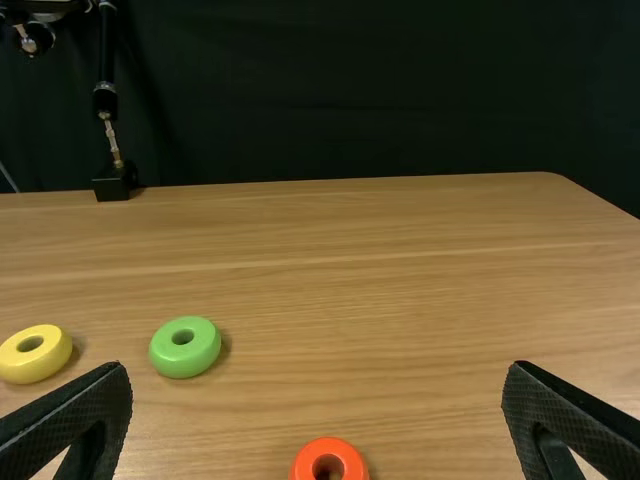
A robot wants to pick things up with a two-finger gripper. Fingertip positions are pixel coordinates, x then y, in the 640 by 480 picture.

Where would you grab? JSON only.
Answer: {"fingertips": [[136, 369], [234, 338]]}

